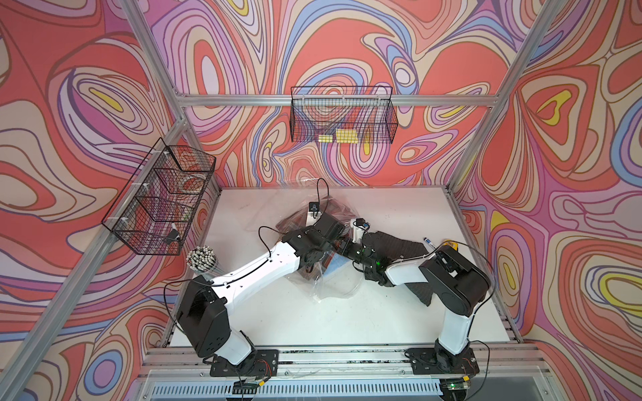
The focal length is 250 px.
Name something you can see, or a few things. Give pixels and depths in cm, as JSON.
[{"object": "bundle of white sticks", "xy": [200, 258], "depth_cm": 77.3}]
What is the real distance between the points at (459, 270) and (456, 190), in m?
0.82
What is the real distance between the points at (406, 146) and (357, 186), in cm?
30.5
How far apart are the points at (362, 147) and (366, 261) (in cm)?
55.3
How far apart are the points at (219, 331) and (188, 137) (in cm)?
86.2
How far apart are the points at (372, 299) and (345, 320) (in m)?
0.13
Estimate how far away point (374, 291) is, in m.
0.90
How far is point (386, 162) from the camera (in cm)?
116.6
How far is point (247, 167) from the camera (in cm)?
117.5
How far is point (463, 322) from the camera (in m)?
0.54
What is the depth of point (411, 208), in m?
1.15
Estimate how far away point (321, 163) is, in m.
1.17
